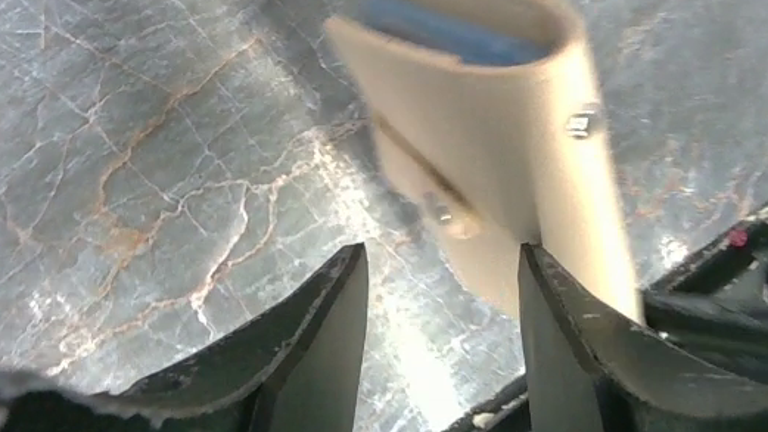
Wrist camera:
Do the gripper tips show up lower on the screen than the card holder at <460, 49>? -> Yes.
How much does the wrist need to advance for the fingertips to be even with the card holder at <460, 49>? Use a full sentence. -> To be level with the card holder at <460, 49>, the gripper must still advance 0.022 metres.
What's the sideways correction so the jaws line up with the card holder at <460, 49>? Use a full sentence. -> Measured sideways from the fingers, the position of the card holder at <460, 49> is 0.004 metres right.
